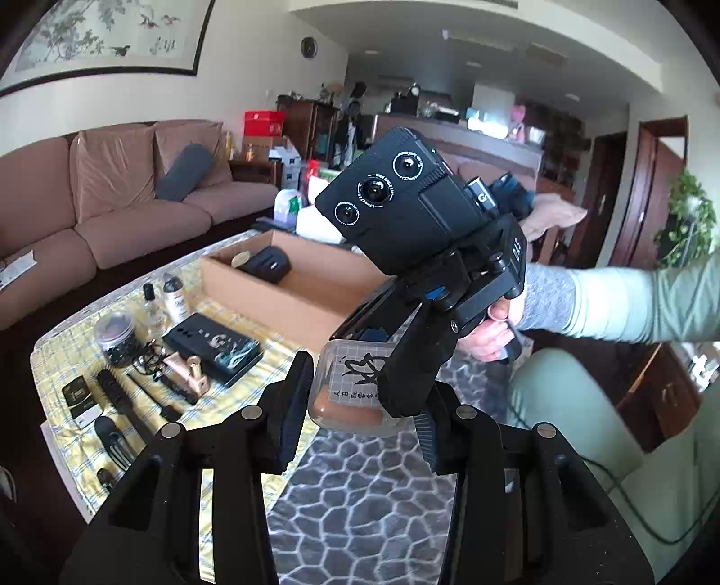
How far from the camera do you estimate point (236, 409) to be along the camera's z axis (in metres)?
0.32

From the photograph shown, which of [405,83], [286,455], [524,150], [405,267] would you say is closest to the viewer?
[286,455]

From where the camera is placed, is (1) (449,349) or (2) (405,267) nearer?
(1) (449,349)

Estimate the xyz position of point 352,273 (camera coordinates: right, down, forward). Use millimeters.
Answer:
(-12, -36, 627)

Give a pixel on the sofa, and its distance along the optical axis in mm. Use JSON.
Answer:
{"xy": [135, 189], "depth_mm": 1096}

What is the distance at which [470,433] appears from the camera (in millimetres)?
66

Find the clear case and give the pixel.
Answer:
(351, 383)

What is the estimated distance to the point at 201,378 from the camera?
0.32 meters

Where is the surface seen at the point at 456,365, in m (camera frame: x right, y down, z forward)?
(0.177, 0.135, 0.465)

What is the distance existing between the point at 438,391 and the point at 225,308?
0.51 metres

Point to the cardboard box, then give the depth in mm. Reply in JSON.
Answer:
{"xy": [288, 297], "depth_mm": 423}

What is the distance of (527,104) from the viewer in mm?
3190

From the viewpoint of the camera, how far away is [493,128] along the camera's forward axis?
1836 millimetres

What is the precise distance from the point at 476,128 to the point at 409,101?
62.9 centimetres

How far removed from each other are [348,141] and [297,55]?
132.7cm

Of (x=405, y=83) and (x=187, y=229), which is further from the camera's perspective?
(x=405, y=83)

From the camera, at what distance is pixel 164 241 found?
982 millimetres

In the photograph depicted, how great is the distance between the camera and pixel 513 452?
0.198 ft

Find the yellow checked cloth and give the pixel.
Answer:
(68,360)

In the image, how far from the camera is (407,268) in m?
0.18

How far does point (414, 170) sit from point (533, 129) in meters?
2.49
